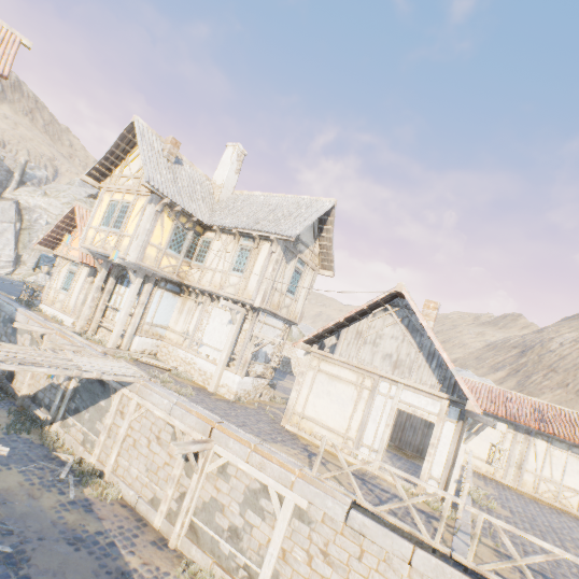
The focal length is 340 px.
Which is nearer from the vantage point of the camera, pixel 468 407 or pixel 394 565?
pixel 394 565

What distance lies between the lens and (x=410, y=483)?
1110 cm

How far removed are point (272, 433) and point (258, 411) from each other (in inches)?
95.1

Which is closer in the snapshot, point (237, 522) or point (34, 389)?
point (237, 522)

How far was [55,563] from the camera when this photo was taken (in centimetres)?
741

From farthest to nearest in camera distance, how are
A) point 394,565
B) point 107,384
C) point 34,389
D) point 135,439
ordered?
point 34,389 → point 107,384 → point 135,439 → point 394,565

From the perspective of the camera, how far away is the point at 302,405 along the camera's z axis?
12.6 m

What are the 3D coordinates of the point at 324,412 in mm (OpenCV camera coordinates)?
(1242, 4418, 12154)

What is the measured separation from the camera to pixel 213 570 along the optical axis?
852 centimetres

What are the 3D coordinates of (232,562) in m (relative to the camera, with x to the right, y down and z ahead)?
(-1.45, 6.97, 8.52)

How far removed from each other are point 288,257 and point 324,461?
27.8 feet

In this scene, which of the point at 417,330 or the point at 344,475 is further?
the point at 417,330

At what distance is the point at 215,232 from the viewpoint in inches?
650

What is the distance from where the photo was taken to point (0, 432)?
11.8 metres

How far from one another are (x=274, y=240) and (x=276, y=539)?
404 inches

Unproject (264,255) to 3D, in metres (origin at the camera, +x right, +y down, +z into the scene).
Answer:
(-1.10, -1.43, 14.85)

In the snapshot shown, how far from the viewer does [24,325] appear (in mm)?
14054

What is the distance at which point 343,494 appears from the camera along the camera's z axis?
311 inches

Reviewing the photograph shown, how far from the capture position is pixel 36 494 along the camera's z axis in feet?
30.7

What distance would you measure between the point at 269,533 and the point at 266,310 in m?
8.47

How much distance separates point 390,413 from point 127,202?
13.6 meters

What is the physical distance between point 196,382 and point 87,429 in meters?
4.35

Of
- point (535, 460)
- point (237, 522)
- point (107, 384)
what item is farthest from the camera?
point (535, 460)
